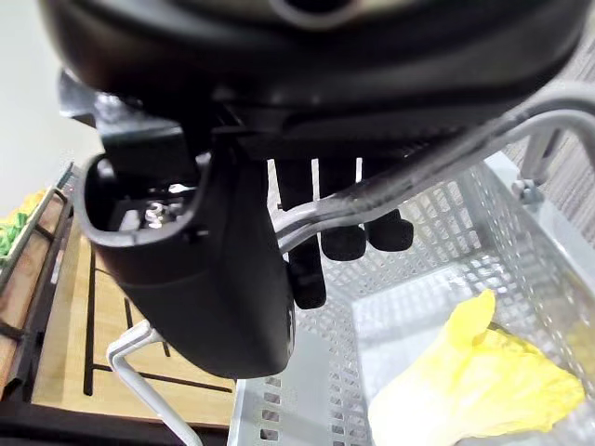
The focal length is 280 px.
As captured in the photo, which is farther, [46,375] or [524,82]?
[46,375]

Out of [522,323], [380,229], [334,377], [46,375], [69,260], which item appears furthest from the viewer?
[69,260]

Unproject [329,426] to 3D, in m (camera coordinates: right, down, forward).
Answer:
(0.026, 0.202, 0.283)

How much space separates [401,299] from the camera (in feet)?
1.152

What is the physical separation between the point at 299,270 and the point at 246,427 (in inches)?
7.76

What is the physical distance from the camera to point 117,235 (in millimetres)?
54

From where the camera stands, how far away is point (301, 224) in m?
0.087

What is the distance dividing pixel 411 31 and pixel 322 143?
25mm

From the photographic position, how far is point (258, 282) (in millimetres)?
76

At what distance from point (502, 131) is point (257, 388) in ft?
0.858

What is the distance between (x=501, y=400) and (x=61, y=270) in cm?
93.8

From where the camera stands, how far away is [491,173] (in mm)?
176

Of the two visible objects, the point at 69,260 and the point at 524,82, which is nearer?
the point at 524,82

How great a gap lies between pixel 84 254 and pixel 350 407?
94.7 centimetres

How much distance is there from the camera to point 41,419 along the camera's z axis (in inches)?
15.62

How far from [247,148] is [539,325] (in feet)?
0.940

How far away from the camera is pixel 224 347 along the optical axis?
0.081m

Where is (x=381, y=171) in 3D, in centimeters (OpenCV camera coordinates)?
(2.2, -1.6, 8.1)

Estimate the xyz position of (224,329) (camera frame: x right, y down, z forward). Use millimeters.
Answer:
(-21, 28, 75)

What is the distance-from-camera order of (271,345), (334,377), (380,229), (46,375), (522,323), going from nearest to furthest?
(271,345), (380,229), (522,323), (334,377), (46,375)

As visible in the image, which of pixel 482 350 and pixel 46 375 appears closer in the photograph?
pixel 482 350

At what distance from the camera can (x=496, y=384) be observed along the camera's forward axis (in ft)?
0.780

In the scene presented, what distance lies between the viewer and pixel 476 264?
301mm
